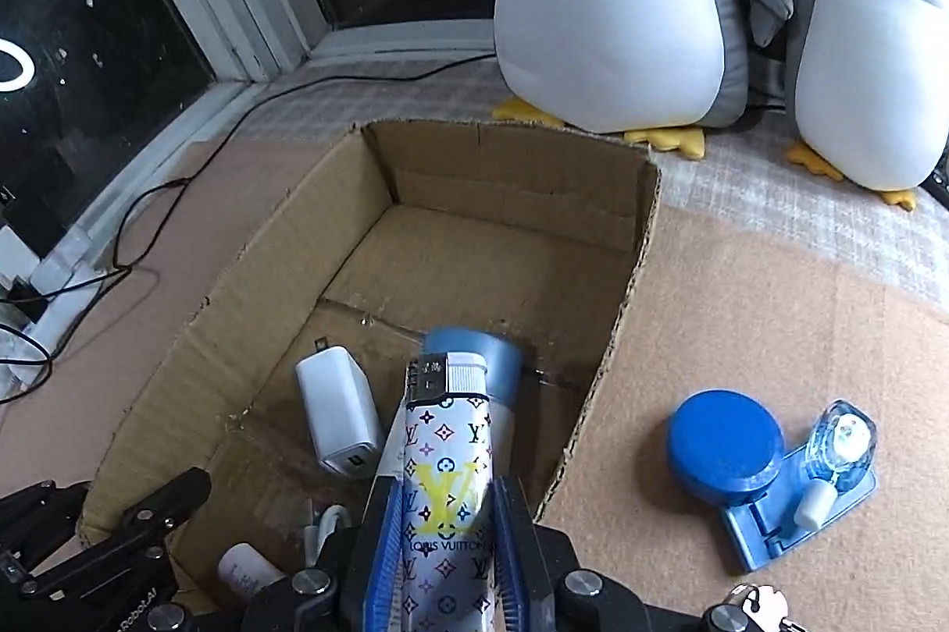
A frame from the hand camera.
Q: Does a band rising from the image's bottom edge touch the white charger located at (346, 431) before it touches the patterned lighter?
A: No.
Q: If a radar at the camera scanned the scene, which of the patterned lighter or the white charger would give the longer echo delay?
A: The white charger.
